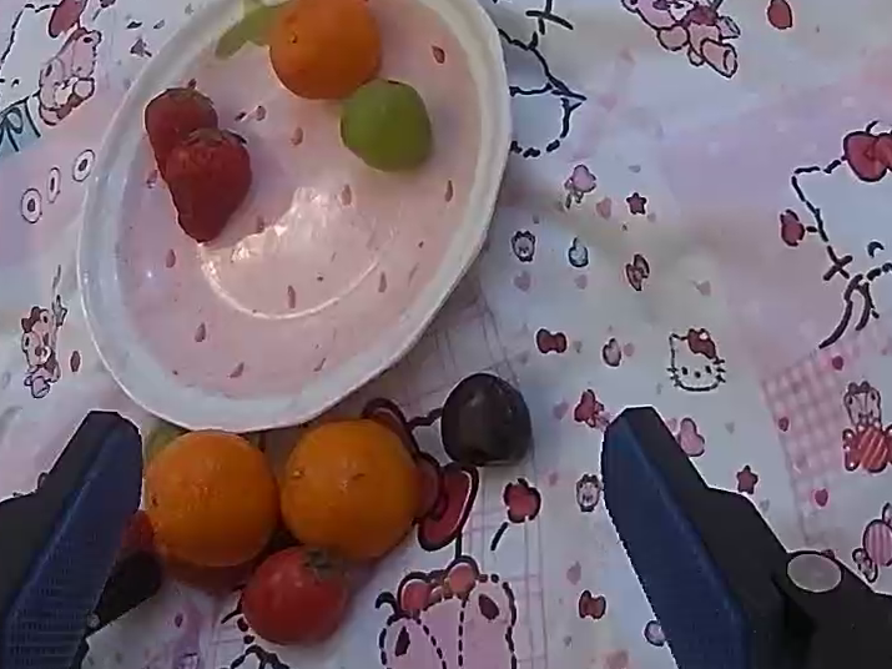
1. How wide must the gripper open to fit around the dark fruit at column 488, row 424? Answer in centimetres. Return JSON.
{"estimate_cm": 2.5}
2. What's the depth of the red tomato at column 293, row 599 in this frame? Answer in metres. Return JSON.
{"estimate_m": 0.198}
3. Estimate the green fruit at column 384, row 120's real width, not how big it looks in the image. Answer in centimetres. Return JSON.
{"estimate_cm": 3.2}
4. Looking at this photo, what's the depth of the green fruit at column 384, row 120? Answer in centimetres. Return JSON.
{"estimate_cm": 26.1}
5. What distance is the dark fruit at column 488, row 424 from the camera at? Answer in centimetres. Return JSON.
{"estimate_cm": 20.7}
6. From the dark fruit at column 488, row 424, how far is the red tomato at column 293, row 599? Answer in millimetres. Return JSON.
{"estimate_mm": 74}
